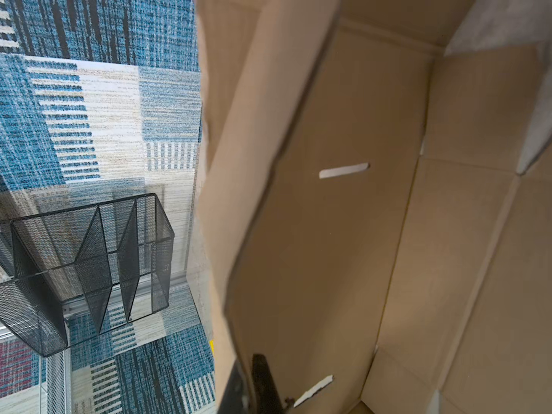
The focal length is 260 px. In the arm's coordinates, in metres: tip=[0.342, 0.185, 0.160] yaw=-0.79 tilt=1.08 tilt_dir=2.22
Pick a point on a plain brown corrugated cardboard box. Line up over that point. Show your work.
Plain brown corrugated cardboard box: pixel (448, 259)
Where the gripper would land: (451, 272)
Gap right in the image ≈ -0.003 m
Gap up in the image ≈ 0.007 m
Image right, in the arm's axes = (cos(yaw), sin(yaw)) = (cos(-0.79), sin(-0.79)) = (0.704, -0.710)
Image up, in the arm's axes = (-sin(yaw), cos(yaw)) = (0.710, 0.704)
Move = gap right × image right + gap up × image up = -0.003 × (0.704, -0.710) + 0.007 × (0.710, 0.704) = (0.003, 0.007) m
New position = tip + move = (0.342, 0.185) + (0.003, 0.007) = (0.345, 0.192) m
Distance to move = √(0.003² + 0.007²) = 0.008 m
Lined up before the move (within 0.02 m)? 0.008 < 0.02, so yes
